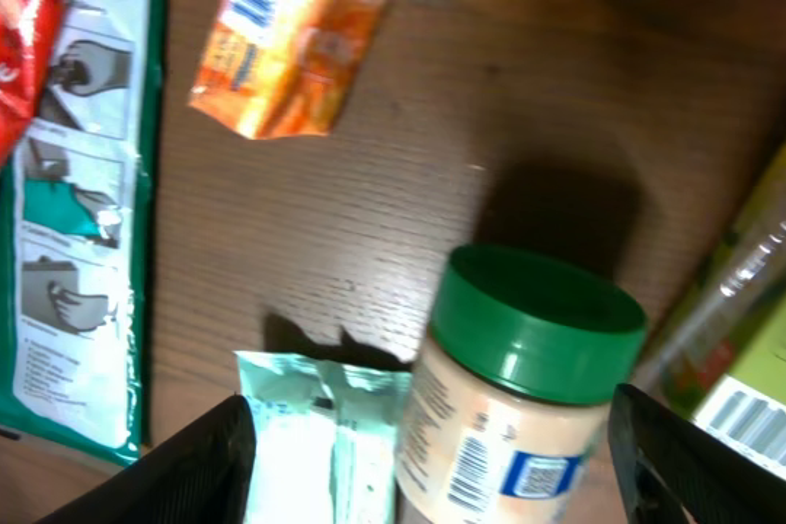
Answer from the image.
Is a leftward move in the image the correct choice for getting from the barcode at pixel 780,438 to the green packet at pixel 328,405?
yes
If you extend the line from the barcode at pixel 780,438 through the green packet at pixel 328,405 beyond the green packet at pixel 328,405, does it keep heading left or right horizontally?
left
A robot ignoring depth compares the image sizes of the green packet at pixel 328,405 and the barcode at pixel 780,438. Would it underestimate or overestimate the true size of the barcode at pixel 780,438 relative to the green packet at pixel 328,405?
overestimate
